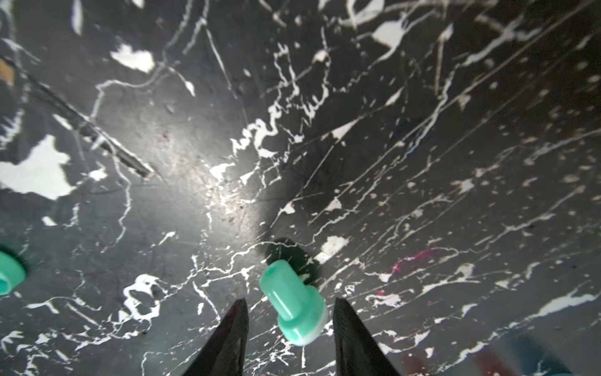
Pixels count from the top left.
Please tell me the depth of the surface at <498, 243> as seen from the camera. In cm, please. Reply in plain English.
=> I'd estimate 10.7cm.
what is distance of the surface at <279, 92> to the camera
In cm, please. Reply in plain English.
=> Roughly 8.1cm from the viewpoint.
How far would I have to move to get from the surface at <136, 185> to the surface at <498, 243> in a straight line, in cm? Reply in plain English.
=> Close to 18.1cm.
